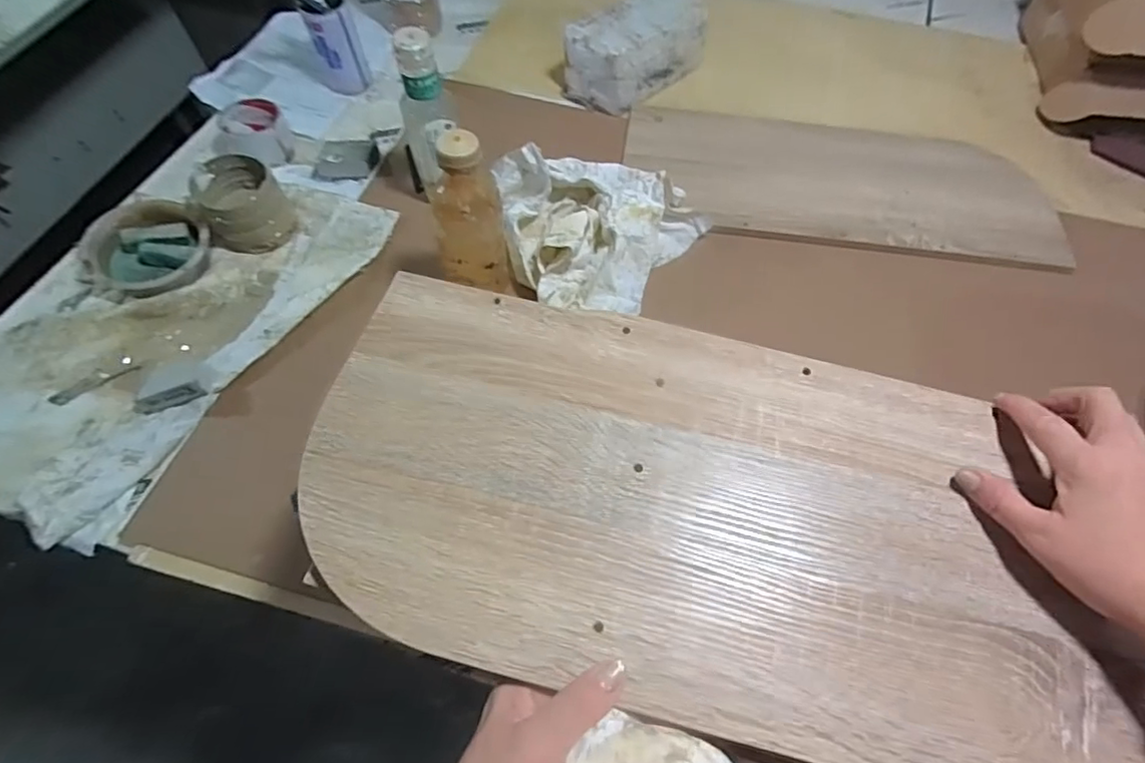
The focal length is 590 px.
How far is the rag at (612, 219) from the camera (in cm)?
70.0
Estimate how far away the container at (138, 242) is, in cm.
69.7
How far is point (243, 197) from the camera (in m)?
0.689
